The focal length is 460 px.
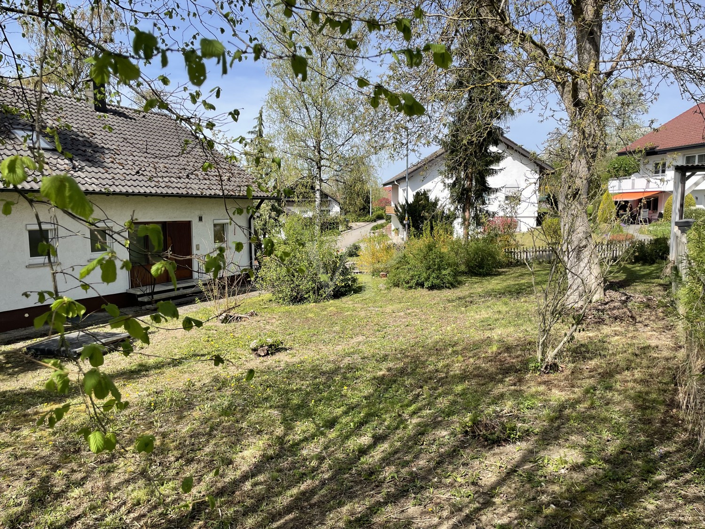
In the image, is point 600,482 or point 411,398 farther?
point 411,398

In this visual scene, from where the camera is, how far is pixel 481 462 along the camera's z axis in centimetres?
399

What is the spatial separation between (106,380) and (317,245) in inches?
477

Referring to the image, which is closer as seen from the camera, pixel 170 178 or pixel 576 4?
pixel 576 4

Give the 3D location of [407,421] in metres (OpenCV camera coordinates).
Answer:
(0.59, 1.70, 4.96)

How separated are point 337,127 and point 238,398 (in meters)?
18.6

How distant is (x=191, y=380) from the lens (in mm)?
6680

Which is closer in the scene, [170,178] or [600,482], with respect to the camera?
[600,482]

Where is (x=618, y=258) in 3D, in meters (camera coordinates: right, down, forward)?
(3.59, -0.08, 6.20)

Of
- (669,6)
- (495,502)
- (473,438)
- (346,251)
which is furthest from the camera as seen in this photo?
(346,251)

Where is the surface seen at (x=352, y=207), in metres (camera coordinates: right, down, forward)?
(-0.02, -5.43, 43.41)

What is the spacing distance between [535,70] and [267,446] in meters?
8.24

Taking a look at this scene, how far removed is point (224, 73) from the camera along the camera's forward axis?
150 cm

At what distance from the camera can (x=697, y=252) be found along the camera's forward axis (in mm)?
5082

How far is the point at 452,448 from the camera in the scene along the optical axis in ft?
14.1

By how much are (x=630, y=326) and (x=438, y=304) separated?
15.1 ft

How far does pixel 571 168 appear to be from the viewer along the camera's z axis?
21.1 ft

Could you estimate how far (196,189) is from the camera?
1431 centimetres

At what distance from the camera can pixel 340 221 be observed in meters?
22.6

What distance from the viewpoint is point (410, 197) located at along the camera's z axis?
120 feet

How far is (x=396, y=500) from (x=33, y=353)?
748cm

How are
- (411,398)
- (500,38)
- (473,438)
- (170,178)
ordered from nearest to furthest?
1. (473,438)
2. (411,398)
3. (500,38)
4. (170,178)

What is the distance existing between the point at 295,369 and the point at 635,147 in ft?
25.3
